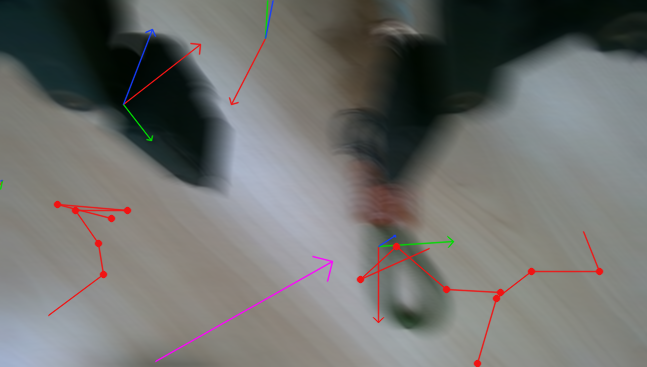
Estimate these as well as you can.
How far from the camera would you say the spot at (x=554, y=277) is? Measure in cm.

about 18.4 centimeters

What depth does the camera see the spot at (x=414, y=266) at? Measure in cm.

about 17.9 centimeters

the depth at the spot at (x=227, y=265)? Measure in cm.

about 18.7 centimeters

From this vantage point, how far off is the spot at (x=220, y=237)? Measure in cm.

about 18.4 centimeters

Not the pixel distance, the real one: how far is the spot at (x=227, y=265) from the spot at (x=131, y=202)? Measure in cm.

about 6.3 centimeters

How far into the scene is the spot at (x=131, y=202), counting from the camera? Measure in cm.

about 18.2 centimeters

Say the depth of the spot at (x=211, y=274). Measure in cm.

about 18.8 centimeters

